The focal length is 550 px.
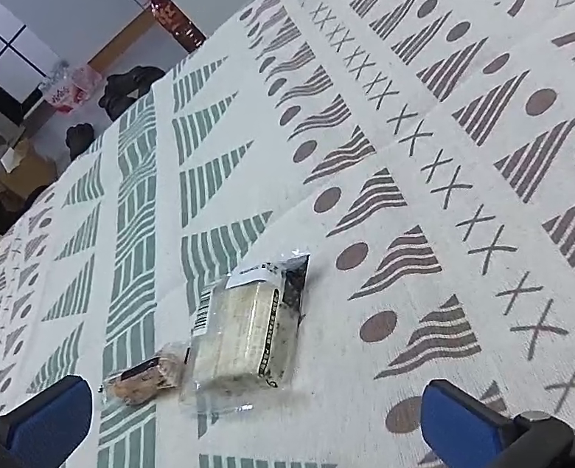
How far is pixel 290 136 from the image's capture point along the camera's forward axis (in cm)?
34.6

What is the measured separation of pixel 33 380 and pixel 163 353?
17.5 cm

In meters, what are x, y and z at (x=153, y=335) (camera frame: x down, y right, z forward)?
(0.061, -0.080, 0.320)

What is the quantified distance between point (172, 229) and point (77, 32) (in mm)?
2446

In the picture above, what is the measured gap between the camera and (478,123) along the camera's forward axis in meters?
0.253

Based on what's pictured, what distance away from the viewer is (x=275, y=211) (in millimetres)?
315

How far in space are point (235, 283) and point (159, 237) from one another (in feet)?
0.473

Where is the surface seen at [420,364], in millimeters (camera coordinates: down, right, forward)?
(49, 51, 201)

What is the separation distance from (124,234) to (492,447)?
1.244 ft

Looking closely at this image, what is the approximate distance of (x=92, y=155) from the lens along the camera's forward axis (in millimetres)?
580

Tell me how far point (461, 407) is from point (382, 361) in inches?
4.25

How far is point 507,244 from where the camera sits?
207mm

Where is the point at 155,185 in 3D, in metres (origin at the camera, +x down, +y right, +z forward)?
(-0.040, -0.107, 0.439)

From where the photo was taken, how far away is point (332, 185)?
0.297m

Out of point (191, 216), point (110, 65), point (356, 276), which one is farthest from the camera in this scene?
point (110, 65)

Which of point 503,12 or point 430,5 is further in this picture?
point 430,5

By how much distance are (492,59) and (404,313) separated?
14.4cm

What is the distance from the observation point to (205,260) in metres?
0.331

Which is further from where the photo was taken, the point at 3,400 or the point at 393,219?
the point at 3,400

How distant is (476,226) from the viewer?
223 millimetres

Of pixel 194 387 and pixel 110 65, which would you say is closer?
pixel 194 387

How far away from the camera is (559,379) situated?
16.1cm

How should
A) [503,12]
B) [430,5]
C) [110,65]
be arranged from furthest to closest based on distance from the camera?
[110,65] > [430,5] > [503,12]
